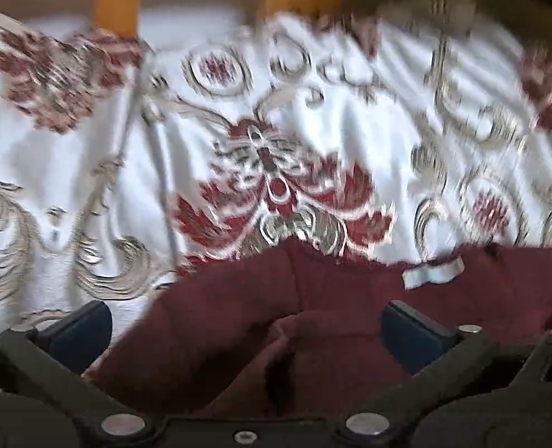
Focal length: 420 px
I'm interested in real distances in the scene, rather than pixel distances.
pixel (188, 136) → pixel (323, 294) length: 14.9 centimeters
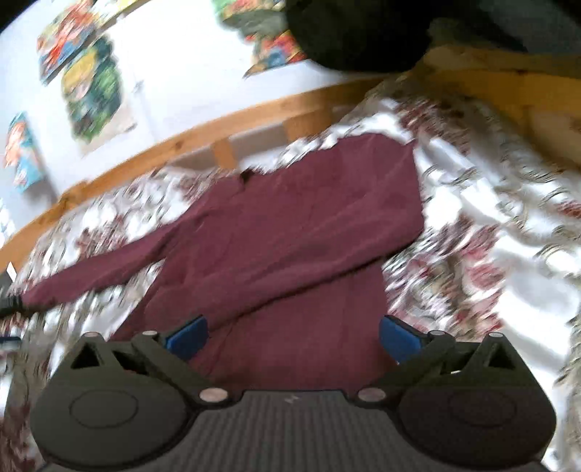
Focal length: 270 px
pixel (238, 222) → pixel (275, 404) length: 38.8 centimeters
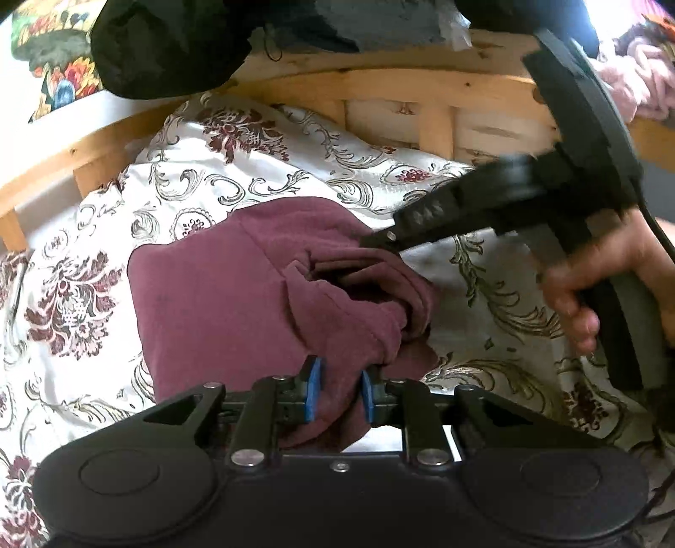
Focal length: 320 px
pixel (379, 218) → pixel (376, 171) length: 12.8 centimeters
